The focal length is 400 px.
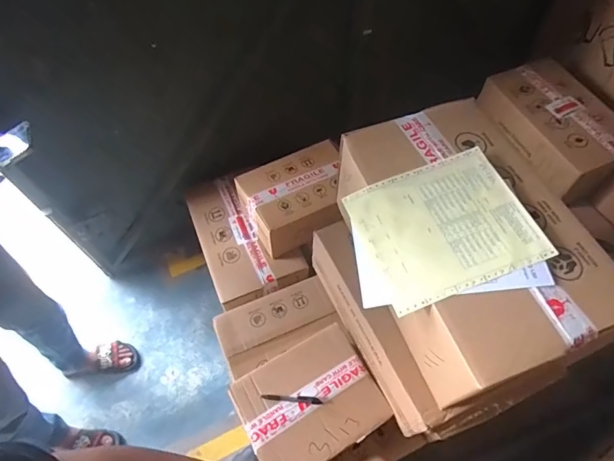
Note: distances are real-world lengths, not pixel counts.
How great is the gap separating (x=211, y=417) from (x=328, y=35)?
137.6cm

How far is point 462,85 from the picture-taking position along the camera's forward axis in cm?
163.9

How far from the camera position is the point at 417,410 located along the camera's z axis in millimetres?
750

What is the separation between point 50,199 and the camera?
1294 millimetres

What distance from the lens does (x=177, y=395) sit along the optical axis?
1486 mm

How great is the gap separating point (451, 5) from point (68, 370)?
74.18 inches

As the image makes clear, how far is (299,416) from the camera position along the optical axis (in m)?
0.878

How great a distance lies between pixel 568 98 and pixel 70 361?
199.8cm

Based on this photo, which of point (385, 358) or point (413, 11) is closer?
point (385, 358)

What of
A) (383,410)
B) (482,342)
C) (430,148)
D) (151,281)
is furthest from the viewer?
(151,281)

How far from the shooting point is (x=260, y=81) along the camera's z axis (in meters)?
1.308

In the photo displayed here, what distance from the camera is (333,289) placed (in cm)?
93.7

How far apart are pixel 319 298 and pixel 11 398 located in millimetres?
796

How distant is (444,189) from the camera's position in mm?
718

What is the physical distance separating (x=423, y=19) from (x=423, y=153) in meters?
0.870

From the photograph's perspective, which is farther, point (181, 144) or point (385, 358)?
point (181, 144)

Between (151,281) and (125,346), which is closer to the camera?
(125,346)

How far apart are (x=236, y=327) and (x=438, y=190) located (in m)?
0.658

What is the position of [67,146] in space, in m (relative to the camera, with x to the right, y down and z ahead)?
(-0.732, -0.256, 1.230)

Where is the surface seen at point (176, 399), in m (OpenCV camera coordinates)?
(-0.478, 0.621, 1.479)

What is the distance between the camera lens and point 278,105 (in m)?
1.390

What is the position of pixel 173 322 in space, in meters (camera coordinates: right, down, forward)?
(-0.542, 0.373, 1.643)

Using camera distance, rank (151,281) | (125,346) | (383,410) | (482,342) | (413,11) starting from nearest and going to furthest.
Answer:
(482,342), (383,410), (413,11), (125,346), (151,281)
